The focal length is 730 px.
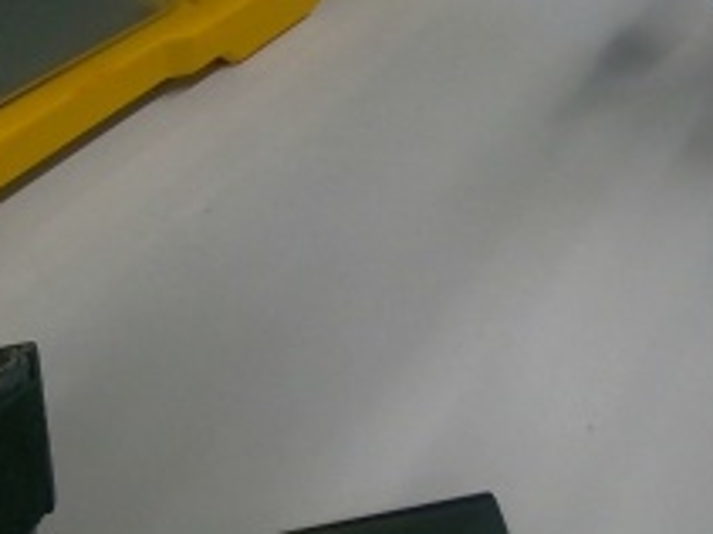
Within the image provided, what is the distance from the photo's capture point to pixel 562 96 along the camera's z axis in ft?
0.970

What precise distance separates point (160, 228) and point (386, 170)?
79 mm

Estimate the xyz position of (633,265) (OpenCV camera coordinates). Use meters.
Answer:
(0.088, 0.000, 0.237)

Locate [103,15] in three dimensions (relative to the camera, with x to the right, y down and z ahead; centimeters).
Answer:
(-7.6, -7.5, 22.2)

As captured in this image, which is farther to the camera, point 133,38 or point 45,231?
point 133,38

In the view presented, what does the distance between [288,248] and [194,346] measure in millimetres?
45

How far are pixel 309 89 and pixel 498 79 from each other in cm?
7.7

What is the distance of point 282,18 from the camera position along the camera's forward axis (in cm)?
29.1

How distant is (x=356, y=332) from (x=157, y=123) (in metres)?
0.107

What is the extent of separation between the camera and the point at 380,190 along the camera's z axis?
0.244 metres

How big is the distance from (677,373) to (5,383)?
0.610 feet

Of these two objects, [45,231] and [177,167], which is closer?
[45,231]

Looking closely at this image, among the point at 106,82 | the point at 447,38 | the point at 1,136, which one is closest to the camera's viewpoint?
the point at 1,136

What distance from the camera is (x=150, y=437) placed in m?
0.172

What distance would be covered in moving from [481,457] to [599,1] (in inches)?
9.97

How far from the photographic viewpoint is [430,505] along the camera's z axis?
0.162 m

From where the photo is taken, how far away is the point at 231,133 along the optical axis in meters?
0.254

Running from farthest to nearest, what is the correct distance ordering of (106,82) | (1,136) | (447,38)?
(447,38) → (106,82) → (1,136)

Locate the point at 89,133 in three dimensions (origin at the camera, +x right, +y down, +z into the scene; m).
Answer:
(-0.088, -0.044, 0.241)

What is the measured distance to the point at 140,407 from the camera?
0.177 meters

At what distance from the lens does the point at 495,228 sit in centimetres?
23.9

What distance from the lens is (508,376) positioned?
200 mm

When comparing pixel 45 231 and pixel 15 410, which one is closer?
pixel 15 410
